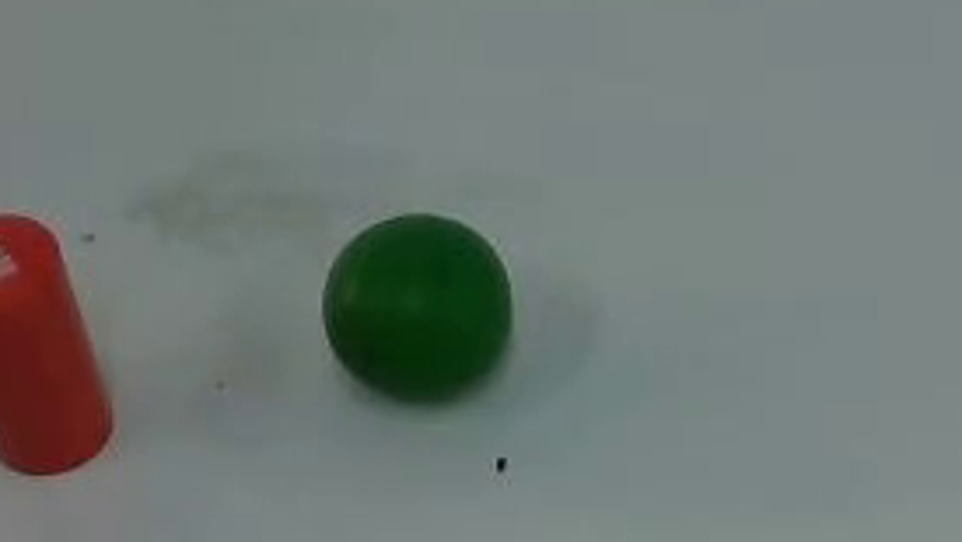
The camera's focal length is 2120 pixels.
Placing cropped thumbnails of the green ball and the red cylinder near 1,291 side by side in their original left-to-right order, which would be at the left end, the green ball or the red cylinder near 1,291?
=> The red cylinder
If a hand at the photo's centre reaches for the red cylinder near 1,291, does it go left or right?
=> Left
